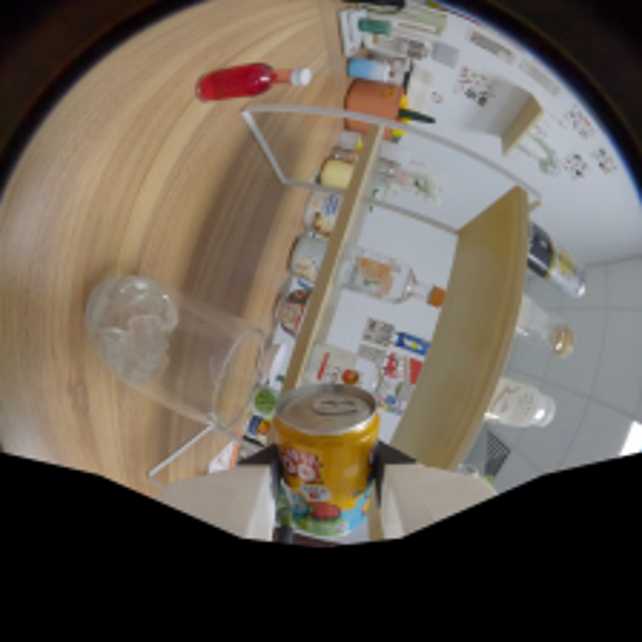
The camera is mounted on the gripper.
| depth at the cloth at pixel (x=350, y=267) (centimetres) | no cloth in view |
| the wooden desk at pixel (x=130, y=187) z distance from camera (centimetres) | 12 |
| orange can (x, y) | (x=328, y=457) |
